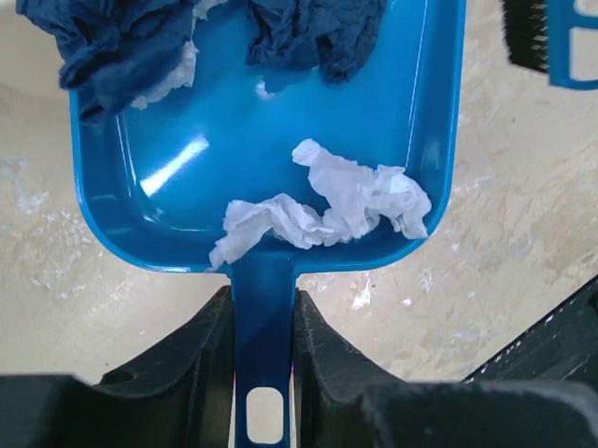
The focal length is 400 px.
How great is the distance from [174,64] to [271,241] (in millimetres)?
64

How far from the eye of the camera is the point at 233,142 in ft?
0.447

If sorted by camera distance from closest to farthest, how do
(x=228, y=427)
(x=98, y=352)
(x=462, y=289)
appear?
(x=228, y=427), (x=98, y=352), (x=462, y=289)

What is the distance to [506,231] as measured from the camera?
42.8 cm

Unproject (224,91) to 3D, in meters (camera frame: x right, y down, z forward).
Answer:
(-0.025, -0.044, 0.133)

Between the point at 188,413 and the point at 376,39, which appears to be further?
the point at 376,39

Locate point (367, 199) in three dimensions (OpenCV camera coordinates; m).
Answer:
(0.020, -0.007, 0.120)

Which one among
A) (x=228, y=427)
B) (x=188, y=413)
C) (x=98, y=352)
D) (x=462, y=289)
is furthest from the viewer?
(x=462, y=289)

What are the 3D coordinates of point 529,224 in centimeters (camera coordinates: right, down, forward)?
(24.4, 0.1, 43.0)

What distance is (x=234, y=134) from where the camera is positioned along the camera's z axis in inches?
5.35

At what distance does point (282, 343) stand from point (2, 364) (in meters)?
0.399

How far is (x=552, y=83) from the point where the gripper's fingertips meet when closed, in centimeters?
23.2

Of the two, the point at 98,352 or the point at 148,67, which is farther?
the point at 98,352

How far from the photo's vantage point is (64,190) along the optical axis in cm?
37.9

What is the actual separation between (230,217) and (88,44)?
2.52 inches

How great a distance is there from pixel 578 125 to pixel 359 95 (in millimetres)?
405

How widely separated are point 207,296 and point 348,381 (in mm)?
349

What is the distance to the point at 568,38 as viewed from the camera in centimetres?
22.9

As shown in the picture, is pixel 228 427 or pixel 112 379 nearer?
pixel 112 379

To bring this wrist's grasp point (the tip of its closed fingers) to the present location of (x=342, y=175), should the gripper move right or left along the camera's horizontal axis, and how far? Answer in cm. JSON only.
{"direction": "right", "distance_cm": 2.6}

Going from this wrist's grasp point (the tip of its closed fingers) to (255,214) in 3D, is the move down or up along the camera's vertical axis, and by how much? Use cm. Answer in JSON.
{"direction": "up", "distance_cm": 2.9}

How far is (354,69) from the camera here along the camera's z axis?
0.133 metres

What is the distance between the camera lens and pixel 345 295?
414mm

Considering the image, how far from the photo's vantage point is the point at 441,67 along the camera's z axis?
0.130 m

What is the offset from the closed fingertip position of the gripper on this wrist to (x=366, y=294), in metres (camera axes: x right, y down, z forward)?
(0.082, 0.047, 0.269)

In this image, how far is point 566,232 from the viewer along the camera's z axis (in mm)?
435

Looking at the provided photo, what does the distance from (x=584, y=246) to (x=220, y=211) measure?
17.73 inches
